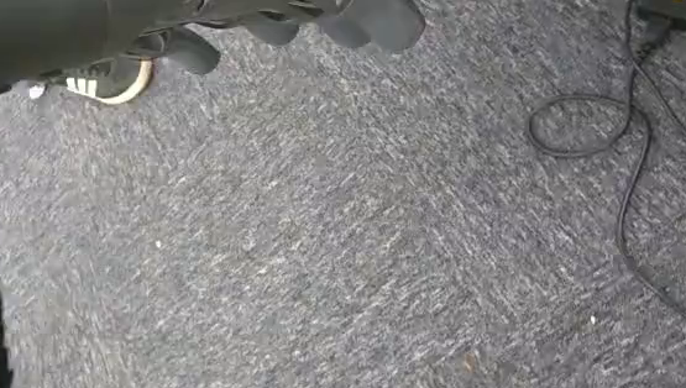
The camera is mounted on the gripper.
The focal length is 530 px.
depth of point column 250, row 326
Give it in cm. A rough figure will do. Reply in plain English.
Point column 250, row 326 has a depth from the camera of 63 cm.

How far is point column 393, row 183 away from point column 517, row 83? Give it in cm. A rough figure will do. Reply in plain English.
As the crow flies, point column 393, row 183 to point column 517, row 83 is 17 cm.

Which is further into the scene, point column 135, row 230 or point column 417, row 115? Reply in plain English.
Comparing point column 417, row 115 and point column 135, row 230, the more distant object is point column 135, row 230.

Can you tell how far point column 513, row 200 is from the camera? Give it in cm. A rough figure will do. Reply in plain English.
From where the picture was taken, point column 513, row 200 is about 55 cm away.

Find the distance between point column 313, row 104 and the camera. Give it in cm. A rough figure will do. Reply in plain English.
The scene depth at point column 313, row 104 is 68 cm.

